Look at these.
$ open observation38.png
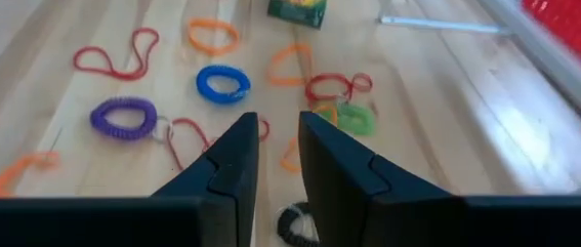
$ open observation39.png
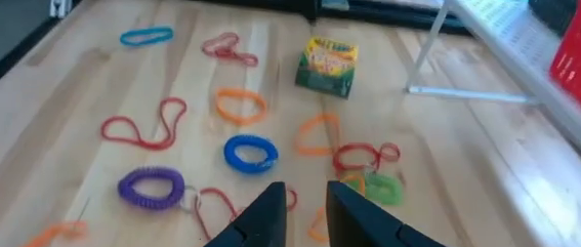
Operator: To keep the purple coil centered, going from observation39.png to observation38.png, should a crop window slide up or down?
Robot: up
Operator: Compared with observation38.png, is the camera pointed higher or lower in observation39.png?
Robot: higher
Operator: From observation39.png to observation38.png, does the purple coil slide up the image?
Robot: yes
